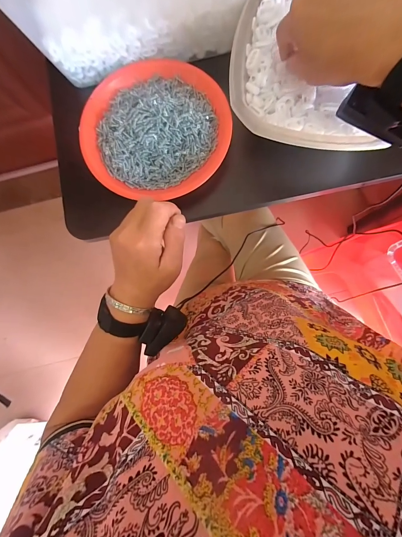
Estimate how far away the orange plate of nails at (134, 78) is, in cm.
33.8
